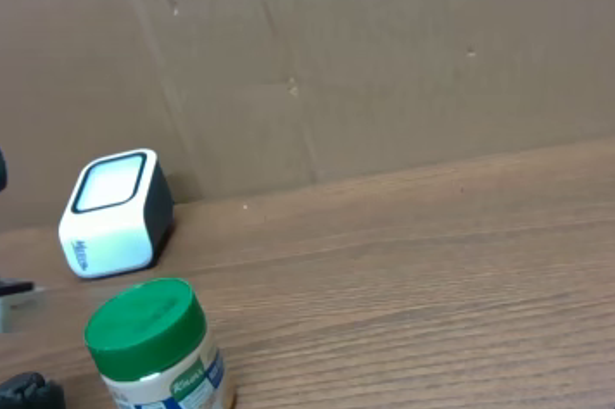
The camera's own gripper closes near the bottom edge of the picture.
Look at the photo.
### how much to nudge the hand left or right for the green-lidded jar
Left 11 cm

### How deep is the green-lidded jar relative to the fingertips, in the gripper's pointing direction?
17 cm

